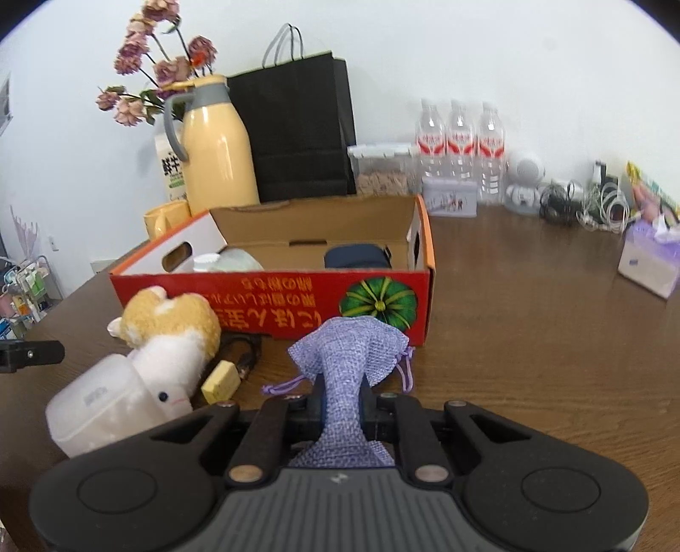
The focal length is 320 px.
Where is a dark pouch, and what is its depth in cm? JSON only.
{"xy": [357, 257], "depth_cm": 33.4}
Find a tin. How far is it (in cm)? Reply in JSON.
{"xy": [451, 198], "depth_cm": 52.7}
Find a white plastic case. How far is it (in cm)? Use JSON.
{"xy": [98, 404], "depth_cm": 11.7}
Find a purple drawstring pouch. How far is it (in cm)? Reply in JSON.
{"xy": [351, 353], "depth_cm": 13.2}
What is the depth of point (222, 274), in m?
0.244
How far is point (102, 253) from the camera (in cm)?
104.5
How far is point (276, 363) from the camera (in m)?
0.253
